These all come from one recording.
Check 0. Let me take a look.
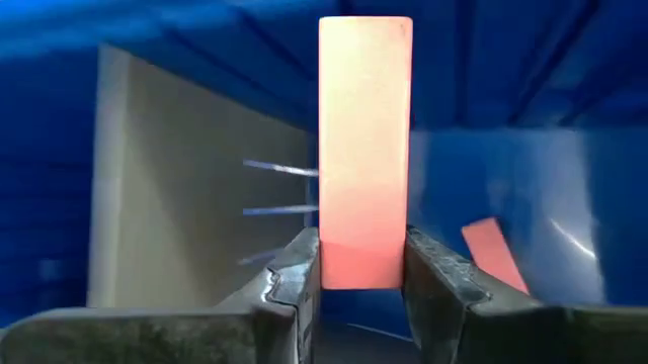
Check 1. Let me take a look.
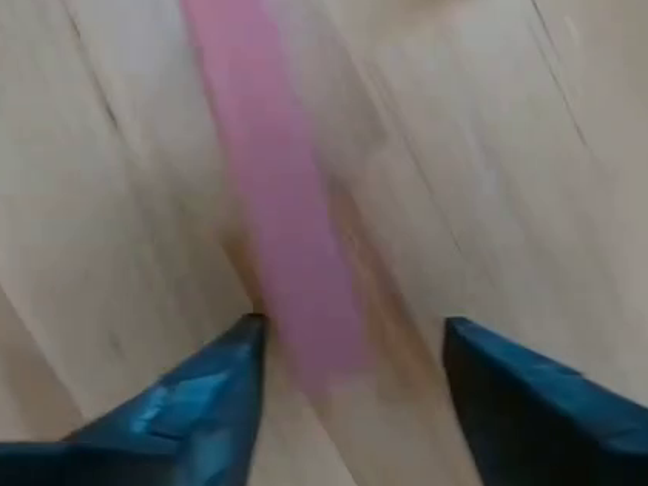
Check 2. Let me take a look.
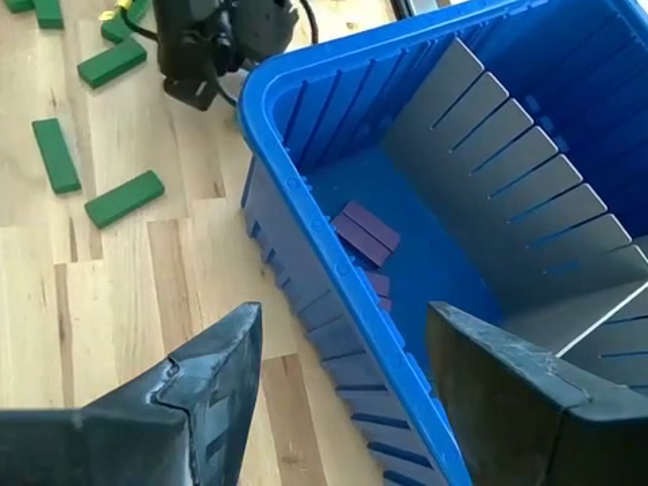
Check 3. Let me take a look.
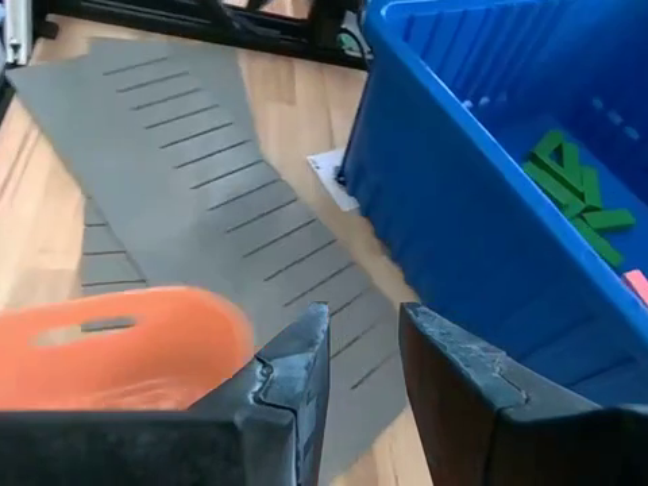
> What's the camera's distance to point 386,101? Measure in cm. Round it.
38 centimeters
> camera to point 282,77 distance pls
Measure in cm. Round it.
61 centimeters
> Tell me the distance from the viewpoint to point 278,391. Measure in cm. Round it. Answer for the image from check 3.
6 centimeters
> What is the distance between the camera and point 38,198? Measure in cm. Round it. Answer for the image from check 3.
40 centimeters
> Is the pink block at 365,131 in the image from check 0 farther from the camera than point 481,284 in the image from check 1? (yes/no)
no
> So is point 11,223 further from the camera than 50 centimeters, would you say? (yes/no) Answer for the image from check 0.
no
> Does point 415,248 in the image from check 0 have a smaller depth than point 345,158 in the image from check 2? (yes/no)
yes
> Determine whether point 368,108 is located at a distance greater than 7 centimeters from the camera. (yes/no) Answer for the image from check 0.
yes
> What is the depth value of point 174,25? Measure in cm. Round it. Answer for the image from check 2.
33 centimeters
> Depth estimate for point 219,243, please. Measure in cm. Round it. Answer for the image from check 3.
43 centimeters
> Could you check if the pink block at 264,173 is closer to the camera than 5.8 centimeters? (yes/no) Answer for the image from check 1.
no
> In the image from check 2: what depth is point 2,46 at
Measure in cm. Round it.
43 centimeters
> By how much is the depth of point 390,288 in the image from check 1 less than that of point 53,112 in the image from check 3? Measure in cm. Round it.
36 centimeters
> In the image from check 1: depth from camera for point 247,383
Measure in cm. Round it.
9 centimeters
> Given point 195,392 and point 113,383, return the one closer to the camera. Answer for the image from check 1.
point 195,392
